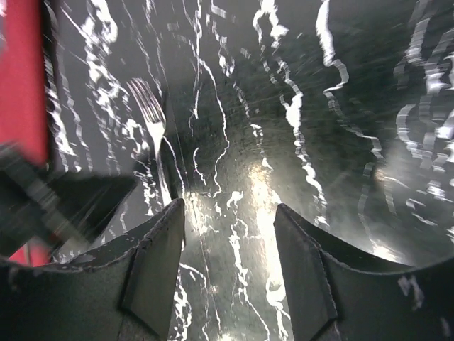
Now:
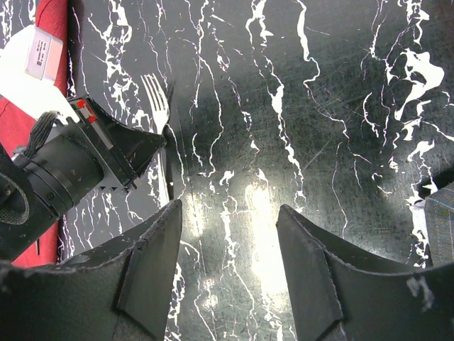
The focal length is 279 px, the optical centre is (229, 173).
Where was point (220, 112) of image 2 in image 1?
[225, 124]
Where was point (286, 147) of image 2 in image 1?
[303, 166]
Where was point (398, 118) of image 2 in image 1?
[441, 136]
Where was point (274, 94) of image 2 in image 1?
[289, 105]
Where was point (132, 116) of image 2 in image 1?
[122, 125]
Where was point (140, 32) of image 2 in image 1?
[126, 28]
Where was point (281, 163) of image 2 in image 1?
[299, 184]
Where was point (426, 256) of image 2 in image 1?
out of view
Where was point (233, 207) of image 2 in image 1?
[242, 231]
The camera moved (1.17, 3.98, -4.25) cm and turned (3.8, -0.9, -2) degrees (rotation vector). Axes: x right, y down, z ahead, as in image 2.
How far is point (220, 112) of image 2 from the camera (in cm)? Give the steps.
Match in image 1: (225, 124)
Lens distortion: small
Corrected for the turn = (225, 124) rotated by (-3.8, 0.9, 2) degrees = (231, 143)
Shift in y = 143 - 112 = 31 px
Pixels from centre = 143 - 173 = -30 px
Depth = (focal length * move down - pixels from centre * move ahead) / shift = (279 * 3.98 - (-30) * (-4.25)) / 31 = (1110.42 - 127.5) / 31 = 982.92 / 31 = 31.7 cm
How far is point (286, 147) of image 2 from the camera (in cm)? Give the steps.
Match in image 1: (303, 166)
Lens distortion: small
Corrected for the turn = (303, 166) rotated by (-3.8, 0.9, 2) degrees = (308, 187)
Shift in y = 187 - 147 = 40 px
Pixels from centre = 187 - 173 = 14 px
Depth = (focal length * move down - pixels from centre * move ahead) / shift = (279 * 3.98 - 14 * (-4.25)) / 40 = (1110.42 - (-59.5)) / 40 = 1169.92 / 40 = 29.2 cm
